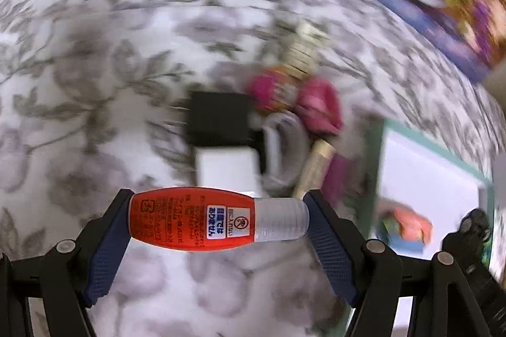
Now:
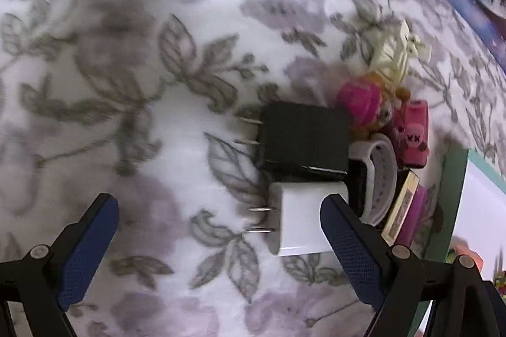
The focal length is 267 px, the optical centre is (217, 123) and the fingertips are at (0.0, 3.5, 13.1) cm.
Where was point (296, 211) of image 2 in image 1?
[214, 173]
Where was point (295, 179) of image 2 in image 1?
[212, 148]
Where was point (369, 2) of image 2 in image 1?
[285, 12]
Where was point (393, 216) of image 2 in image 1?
[307, 176]
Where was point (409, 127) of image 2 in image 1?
[309, 101]
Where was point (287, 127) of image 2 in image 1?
[201, 108]
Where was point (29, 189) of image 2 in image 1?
[20, 170]
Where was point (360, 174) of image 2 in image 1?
[263, 139]
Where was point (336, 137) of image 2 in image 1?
[236, 112]
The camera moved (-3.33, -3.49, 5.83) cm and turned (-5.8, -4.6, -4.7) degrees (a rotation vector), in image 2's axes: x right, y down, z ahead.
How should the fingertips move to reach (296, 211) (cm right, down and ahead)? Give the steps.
Same point in image 1: (214, 173)
Lens distortion: too large to triangulate
Estimated depth ≈ 13.4 cm
Right of the camera ≈ 4.2 cm
Down from the camera ≈ 4.8 cm
Offset = (right, down, depth) − fingertips = (4.2, 4.8, 13.4) − (0.0, 3.5, 13.1) = (4.2, 1.3, 0.3) cm
Between the fingers? maybe
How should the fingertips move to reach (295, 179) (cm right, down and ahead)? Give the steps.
Same point in image 1: (212, 148)
Lens distortion: small
Without the rotation = (212, 148) rotated by (5.8, 4.6, 4.7) degrees = (233, 121)
Shift in x = 233 − 295 = -62 px
Pixels from centre = 233 − 217 = 16 px
Depth = (focal length × move right − pixels from centre × move ahead) ÷ shift = (267 × (-3.33) − 16 × 5.83) ÷ (-62) = (-889.11 − 93.28) ÷ (-62) = -982.39 ÷ (-62) = 15.8 cm
Right of the camera ≈ 4.8 cm
Down from the camera ≈ 3.4 cm
Offset = (right, down, depth) − fingertips = (4.8, 3.4, 15.8) − (0.0, 3.5, 13.1) = (4.8, -0.1, 2.7) cm
Between the fingers? no
